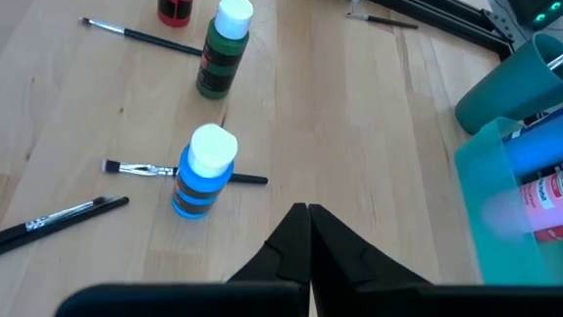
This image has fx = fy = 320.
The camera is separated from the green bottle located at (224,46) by 25.5 cm.
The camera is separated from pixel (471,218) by 36.9 cm.
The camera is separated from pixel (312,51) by 39.9 cm.
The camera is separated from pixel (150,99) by 28.9 cm.
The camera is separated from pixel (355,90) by 39.7 cm.
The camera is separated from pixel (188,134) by 28.8 cm.
